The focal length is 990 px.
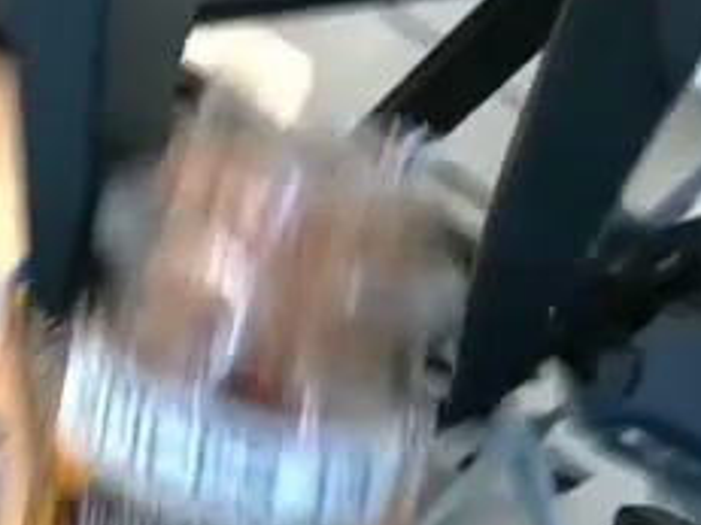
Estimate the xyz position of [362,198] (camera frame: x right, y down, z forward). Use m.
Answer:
(0.001, -0.006, 0.092)

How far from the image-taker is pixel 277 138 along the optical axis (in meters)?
0.095

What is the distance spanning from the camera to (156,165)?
0.323 feet

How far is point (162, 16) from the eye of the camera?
0.105 m

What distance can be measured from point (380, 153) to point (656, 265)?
671 millimetres

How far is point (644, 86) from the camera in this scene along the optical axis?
0.298 ft

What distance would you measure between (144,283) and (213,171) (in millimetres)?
12

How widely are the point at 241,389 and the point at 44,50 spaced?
39 mm

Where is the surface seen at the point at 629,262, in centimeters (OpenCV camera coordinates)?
(19.5, 0.2, 74.7)

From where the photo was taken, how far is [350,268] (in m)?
0.088

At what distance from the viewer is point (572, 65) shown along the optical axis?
9.3cm

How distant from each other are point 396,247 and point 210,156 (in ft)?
0.065

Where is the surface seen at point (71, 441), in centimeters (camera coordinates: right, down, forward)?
(-2.8, 1.8, 9.3)

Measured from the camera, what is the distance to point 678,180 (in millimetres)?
1863

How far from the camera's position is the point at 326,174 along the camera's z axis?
92mm

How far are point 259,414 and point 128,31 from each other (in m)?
0.041

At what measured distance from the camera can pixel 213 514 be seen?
0.084m
